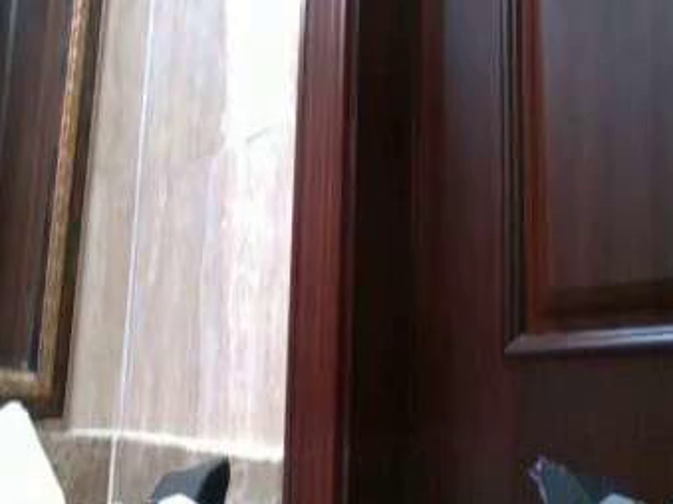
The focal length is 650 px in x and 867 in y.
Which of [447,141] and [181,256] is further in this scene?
[181,256]

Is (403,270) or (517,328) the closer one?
(517,328)

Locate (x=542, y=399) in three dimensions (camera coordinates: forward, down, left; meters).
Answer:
(0.586, 0.101, -0.189)

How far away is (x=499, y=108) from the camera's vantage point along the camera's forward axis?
0.67 metres

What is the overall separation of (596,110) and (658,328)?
162mm

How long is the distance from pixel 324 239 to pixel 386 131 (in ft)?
0.39

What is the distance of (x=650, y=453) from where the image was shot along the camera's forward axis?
51.3 centimetres

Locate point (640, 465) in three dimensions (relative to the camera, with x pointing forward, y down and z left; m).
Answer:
(0.517, 0.130, -0.247)

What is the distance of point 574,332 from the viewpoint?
575mm

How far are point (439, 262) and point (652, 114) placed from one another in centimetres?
23.7

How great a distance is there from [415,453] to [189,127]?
18.49 inches

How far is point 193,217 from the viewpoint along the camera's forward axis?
2.862 ft

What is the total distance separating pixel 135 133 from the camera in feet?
3.31

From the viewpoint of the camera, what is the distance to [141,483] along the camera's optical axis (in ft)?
2.69

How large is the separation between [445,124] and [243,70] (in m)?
0.28

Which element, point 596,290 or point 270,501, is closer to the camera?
point 596,290

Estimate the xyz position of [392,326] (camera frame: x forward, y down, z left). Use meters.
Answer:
(0.692, 0.059, -0.060)

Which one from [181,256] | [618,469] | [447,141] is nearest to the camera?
[618,469]

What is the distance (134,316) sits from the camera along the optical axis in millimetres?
943

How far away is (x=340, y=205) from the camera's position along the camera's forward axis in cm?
66.3

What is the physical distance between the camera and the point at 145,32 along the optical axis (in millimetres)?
1035

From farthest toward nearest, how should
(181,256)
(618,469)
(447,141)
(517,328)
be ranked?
1. (181,256)
2. (447,141)
3. (517,328)
4. (618,469)

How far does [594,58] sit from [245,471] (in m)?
0.47
